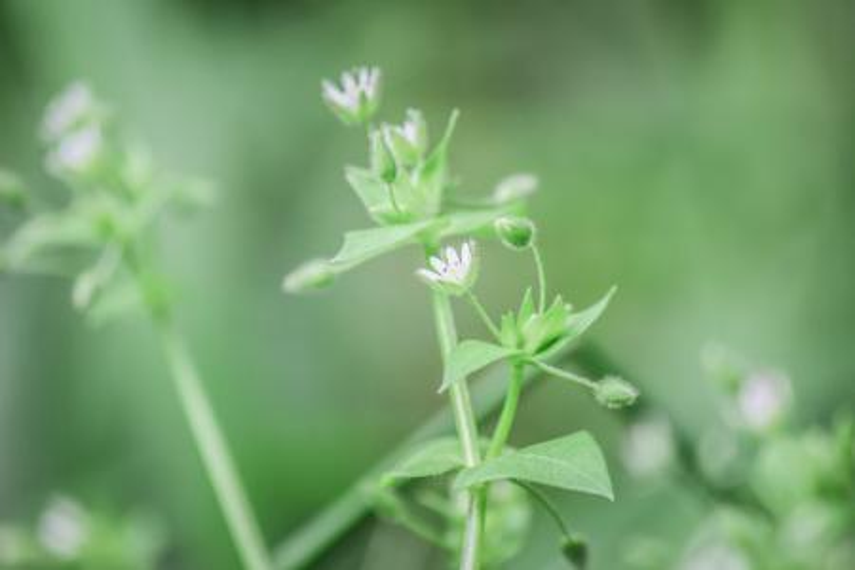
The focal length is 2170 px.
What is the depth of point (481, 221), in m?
0.325
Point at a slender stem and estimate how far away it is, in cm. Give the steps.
Pixel: (508, 411)
Opposite edges: (491, 458), (521, 363)
Size in the image = √((521 − 491)² + (458 − 363)²) = 100 px
Physical size ≈ 1.4 cm
Distance from the camera = focal length × physical size / size in the image = 2170 × 1.4 / 100 = 30.4 cm
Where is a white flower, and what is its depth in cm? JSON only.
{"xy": [453, 270], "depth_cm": 31.2}
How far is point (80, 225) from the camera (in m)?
0.393
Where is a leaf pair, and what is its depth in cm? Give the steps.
Pixel: (515, 464)
Opposite edges: (392, 468), (607, 468)
Size in the image = 607 − 392 = 215 px
Physical size ≈ 3.0 cm
Distance from the camera = focal length × physical size / size in the image = 2170 × 3.0 / 215 = 30.3 cm
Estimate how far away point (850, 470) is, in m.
0.390
